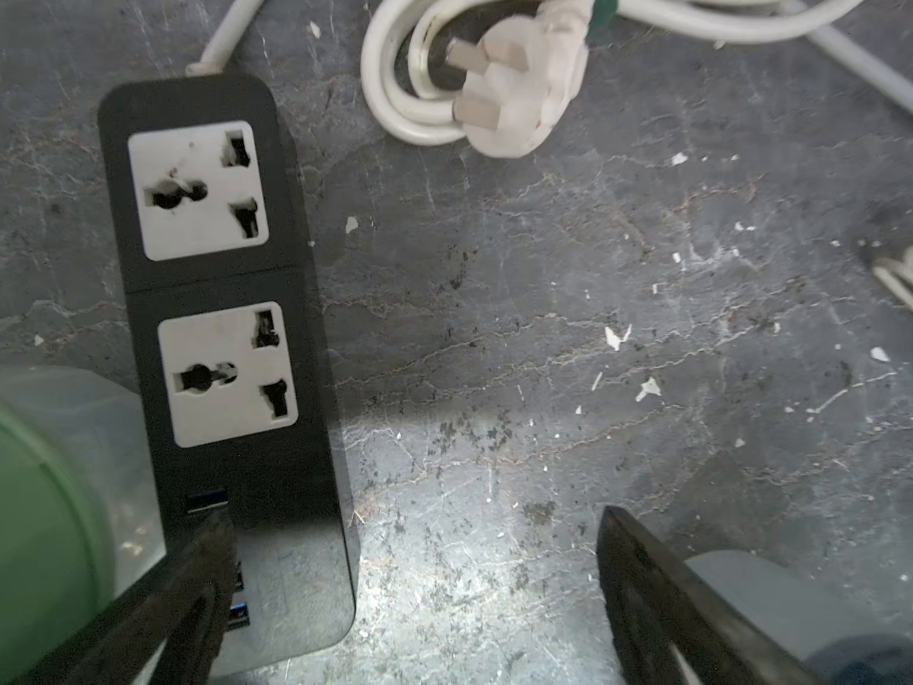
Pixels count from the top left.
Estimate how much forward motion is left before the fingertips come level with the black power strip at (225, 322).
In the pointing direction, the distance still to close between the jaws and the black power strip is 3.8cm.
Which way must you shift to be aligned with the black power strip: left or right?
Measured against the claw, the black power strip lies left.
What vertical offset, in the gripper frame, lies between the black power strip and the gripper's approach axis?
From the hand camera's perspective, the black power strip is offset from the gripper centerline by 3.5cm up.
